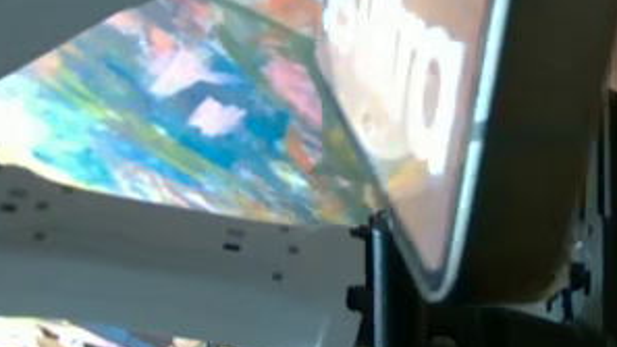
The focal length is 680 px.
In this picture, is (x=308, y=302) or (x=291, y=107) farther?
(x=291, y=107)

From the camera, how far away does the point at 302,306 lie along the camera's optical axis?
12.50 inches

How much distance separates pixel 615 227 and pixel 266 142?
1.028m

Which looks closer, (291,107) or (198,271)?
(198,271)

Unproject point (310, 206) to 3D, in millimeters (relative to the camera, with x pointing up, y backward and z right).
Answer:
(-76, -1582, 9)

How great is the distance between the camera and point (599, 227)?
40.1 centimetres

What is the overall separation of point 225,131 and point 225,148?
2.59 inches

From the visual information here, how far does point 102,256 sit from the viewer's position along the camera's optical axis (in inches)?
12.44

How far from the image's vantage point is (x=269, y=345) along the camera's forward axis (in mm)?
326

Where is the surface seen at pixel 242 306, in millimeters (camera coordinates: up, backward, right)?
(-61, -318, -30)

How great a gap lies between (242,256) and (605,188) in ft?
0.795

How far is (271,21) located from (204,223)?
78.2 cm

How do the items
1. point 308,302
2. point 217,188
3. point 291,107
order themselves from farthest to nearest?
point 217,188 → point 291,107 → point 308,302

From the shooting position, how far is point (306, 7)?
1025 millimetres

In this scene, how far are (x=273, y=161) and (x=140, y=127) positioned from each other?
287mm

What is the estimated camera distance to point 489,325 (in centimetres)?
35.4

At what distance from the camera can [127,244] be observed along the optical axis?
322 mm

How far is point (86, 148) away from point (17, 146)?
199 mm

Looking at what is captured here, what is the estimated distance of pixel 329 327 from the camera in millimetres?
319

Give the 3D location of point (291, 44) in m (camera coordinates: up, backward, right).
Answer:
(0.212, -1.111, -0.025)

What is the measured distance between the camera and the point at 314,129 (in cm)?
130.6

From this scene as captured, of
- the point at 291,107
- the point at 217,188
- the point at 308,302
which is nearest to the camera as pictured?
the point at 308,302

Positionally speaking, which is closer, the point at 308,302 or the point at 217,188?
the point at 308,302
